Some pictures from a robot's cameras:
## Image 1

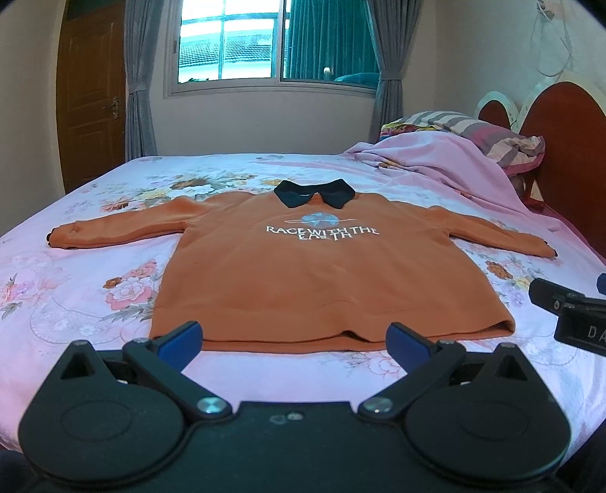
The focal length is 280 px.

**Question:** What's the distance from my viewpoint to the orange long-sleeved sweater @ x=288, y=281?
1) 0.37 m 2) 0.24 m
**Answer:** 1)

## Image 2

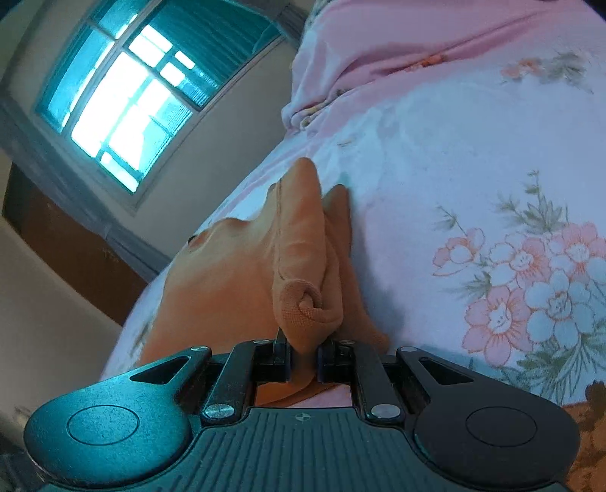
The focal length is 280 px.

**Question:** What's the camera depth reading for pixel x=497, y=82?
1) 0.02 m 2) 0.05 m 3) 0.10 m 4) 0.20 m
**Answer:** 4)

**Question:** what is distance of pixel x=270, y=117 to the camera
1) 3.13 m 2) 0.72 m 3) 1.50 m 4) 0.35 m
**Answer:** 3)

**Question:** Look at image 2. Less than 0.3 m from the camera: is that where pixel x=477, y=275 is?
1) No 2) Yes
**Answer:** 2)

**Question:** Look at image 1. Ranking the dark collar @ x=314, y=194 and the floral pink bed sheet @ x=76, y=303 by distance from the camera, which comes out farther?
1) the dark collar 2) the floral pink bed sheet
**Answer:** 1)

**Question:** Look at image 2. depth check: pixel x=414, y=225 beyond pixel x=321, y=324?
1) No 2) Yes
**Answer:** 2)

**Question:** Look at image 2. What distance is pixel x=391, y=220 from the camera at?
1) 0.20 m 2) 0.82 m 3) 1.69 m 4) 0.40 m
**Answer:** 1)

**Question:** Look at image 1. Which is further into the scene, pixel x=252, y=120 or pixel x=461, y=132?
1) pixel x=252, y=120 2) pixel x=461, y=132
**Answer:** 1)

